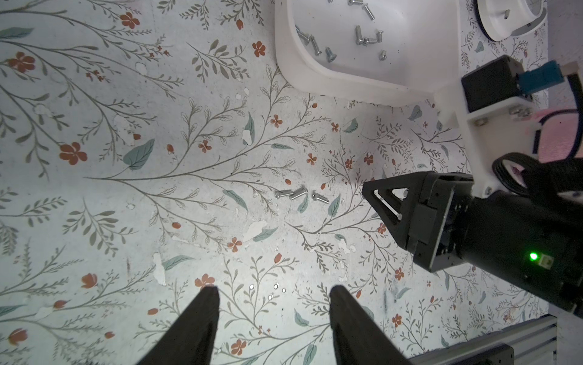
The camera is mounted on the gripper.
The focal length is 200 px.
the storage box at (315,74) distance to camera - 7.8in.
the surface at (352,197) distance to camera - 10.9in.
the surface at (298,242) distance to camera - 9.7in.
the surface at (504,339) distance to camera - 15.2in.
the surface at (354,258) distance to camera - 10.8in.
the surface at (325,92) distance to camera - 9.4in.
